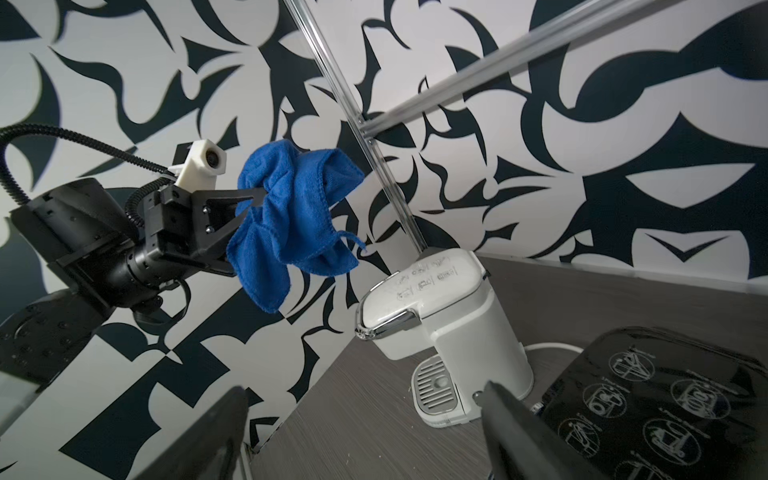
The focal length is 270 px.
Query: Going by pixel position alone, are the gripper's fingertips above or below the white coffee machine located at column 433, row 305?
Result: In the image, the gripper's fingertips are below the white coffee machine located at column 433, row 305.
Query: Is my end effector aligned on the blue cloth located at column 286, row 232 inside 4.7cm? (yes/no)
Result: No.
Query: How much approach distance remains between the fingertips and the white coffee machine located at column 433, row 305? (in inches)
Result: 8.6in.
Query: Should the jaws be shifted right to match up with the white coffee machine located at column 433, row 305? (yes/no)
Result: Yes.
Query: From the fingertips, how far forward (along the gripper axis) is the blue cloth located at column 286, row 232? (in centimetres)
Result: The blue cloth located at column 286, row 232 is 16.4cm ahead.
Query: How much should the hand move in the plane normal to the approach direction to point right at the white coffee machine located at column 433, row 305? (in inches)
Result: The gripper should go 3.2in to the right and 5.4in down.
